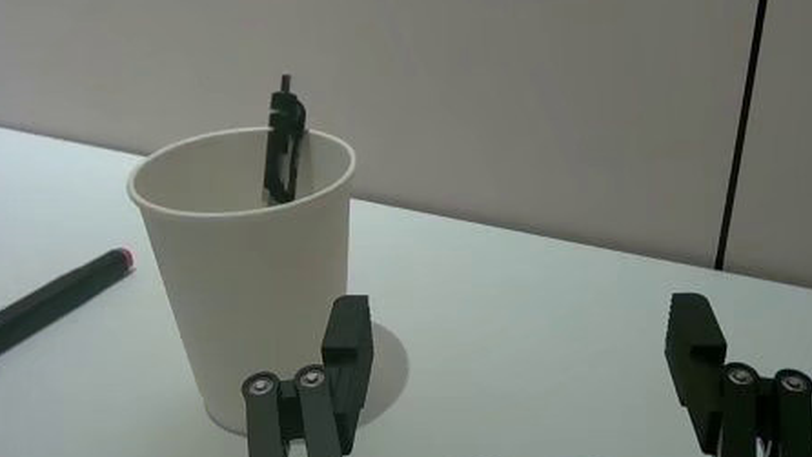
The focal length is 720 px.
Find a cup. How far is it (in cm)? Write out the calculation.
Location: (250, 272)
Edges: (169, 302), (346, 239)
Size in pixels = √((346 − 169)² + (302 − 239)²) = 188 px
Real size ≈ 7.2 cm
Distance from the camera = focal length × real size / size in pixels = 720 × 7.2 / 188 = 27.6 cm
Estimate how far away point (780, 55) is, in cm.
38.1
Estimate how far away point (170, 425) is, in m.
0.310
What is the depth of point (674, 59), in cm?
40.3
